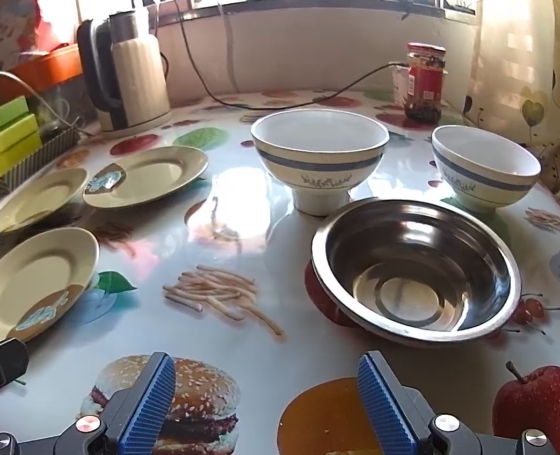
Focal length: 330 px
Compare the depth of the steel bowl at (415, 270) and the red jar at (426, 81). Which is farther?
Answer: the red jar
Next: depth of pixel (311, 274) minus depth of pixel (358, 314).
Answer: around 7.7 centimetres
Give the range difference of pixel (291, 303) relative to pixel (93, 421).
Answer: around 14.0 centimetres
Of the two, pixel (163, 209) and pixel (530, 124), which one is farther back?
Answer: pixel (530, 124)
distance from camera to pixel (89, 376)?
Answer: around 16.1 centimetres
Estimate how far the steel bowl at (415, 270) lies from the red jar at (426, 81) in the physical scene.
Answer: around 39.1 centimetres
